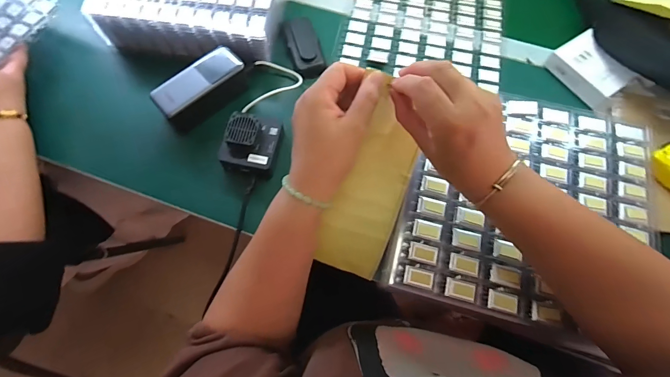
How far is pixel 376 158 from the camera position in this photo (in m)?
0.38

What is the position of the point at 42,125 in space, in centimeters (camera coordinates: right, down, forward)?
(-41.7, -9.0, 45.7)

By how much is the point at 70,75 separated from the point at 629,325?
72.0 centimetres

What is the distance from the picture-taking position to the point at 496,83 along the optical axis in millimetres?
512

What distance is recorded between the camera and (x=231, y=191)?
471mm

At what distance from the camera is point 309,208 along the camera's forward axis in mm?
298

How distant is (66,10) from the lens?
0.49m

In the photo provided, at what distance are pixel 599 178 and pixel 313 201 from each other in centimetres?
33.7

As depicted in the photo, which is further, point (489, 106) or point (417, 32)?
point (417, 32)

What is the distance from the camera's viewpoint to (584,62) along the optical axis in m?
0.50

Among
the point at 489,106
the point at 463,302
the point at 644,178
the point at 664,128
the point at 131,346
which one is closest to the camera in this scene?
the point at 489,106

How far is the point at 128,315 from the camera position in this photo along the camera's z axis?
41.73 inches

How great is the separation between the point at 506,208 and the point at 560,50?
1.188 feet

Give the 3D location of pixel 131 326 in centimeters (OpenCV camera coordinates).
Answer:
(-65.8, 44.4, 106.6)

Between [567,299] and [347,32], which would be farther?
[347,32]

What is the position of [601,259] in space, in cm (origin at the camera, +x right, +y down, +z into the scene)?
(21.0, 5.5, 27.9)

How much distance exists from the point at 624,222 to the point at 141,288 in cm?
122.4

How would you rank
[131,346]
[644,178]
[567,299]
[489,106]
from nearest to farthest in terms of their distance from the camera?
1. [489,106]
2. [567,299]
3. [644,178]
4. [131,346]

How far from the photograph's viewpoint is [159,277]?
44.61 inches

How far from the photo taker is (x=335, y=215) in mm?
399

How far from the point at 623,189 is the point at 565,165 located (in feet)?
0.22

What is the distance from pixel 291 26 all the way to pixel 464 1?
0.30 metres

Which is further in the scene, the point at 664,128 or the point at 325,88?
the point at 664,128
